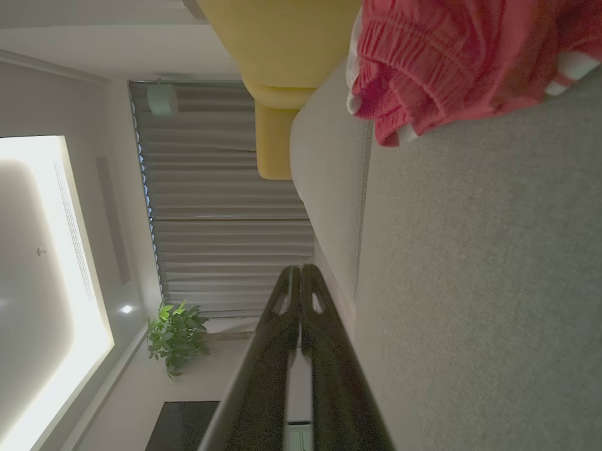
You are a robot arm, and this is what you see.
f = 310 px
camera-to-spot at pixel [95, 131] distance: 10.7 feet
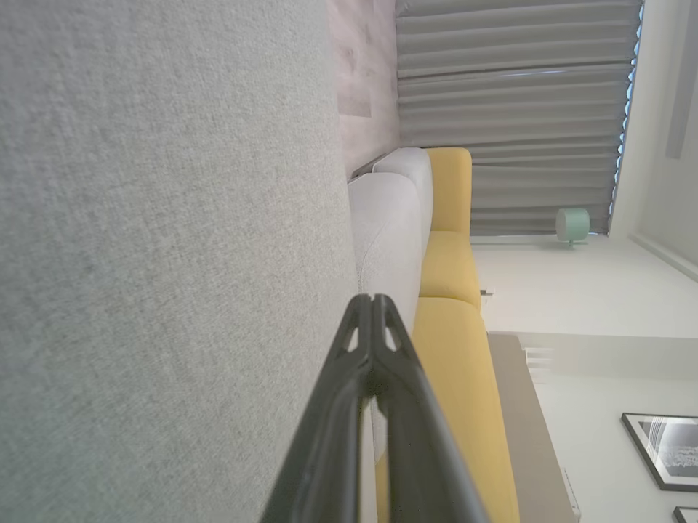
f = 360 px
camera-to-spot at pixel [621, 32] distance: 9.4 feet
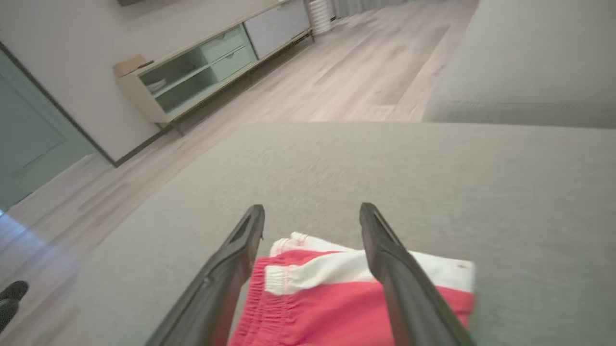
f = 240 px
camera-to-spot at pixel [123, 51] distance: 5.5 feet
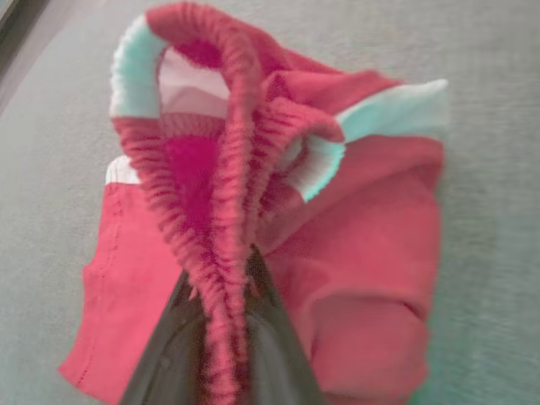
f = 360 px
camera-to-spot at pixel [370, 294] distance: 0.4 feet
